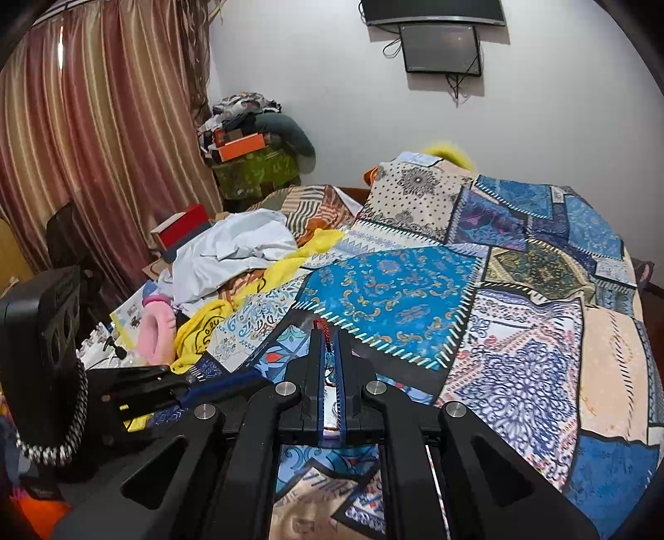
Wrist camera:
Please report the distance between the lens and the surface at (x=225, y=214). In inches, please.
39.6
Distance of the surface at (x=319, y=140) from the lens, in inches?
61.6
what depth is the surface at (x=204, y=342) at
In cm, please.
55.0
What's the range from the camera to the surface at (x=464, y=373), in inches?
8.9
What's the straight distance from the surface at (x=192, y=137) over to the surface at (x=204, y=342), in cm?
159.0
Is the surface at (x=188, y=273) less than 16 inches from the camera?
nope
